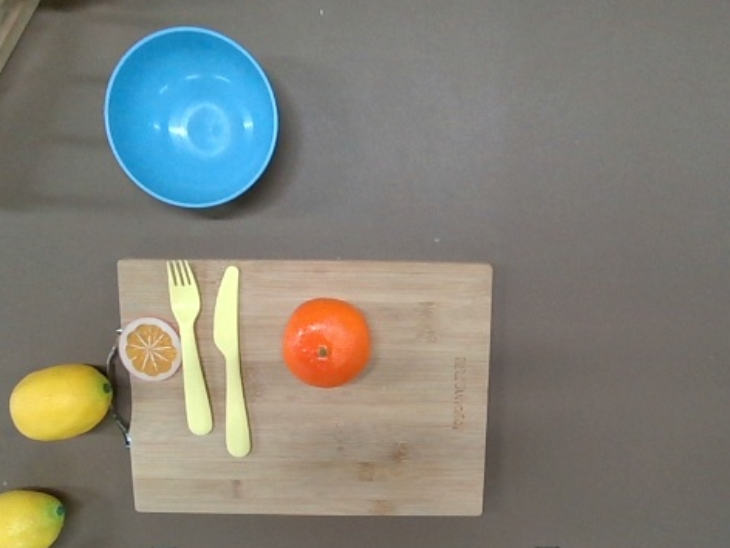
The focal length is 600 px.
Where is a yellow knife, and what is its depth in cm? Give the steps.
Pixel: (228, 301)
Endpoints: (224, 272), (236, 455)
Size in pixels = √((236 − 224)² + (455 − 272)²) = 183 px
Actual size ≈ 16.7 cm
Distance from the camera = focal length × actual size ÷ size in pixels = 600 × 16.7 ÷ 183 = 54.8 cm
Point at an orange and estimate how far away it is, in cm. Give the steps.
Pixel: (327, 335)
Endpoints: (327, 297), (327, 386)
Size in pixels = 386 − 297 = 89 px
Actual size ≈ 7.3 cm
Distance from the camera = focal length × actual size ÷ size in pixels = 600 × 7.3 ÷ 89 = 49.2 cm
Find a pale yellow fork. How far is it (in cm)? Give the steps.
Pixel: (183, 288)
Endpoints: (180, 261), (202, 434)
Size in pixels = √((202 − 180)² + (434 − 261)²) = 174 px
Actual size ≈ 15.6 cm
Distance from the camera = focal length × actual size ÷ size in pixels = 600 × 15.6 ÷ 174 = 53.8 cm
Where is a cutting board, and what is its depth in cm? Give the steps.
Pixel: (388, 443)
Endpoints: (132, 385), (487, 390)
Size in pixels = √((487 − 132)² + (390 − 385)²) = 355 px
Actual size ≈ 32.2 cm
Distance from the camera = focal length × actual size ÷ size in pixels = 600 × 32.2 ÷ 355 = 54.4 cm
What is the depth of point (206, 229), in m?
0.53
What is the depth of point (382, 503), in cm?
56.1
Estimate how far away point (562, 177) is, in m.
0.53
